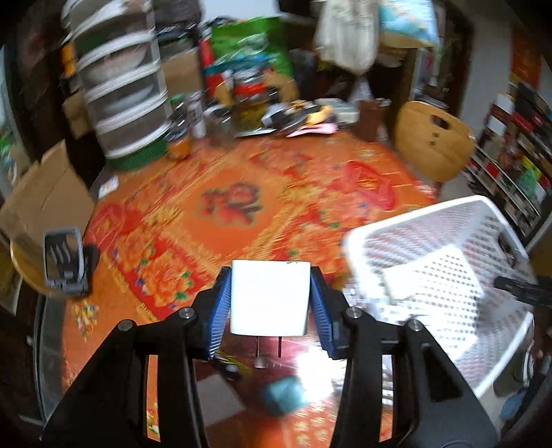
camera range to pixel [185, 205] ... 45.9 cm.
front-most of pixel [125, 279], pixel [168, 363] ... Pixel [168, 363].
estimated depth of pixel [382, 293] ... 28.3 cm.
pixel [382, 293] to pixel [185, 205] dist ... 43.2 cm.
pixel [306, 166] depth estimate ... 53.8 cm.
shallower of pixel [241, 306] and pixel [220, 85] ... Pixel [241, 306].
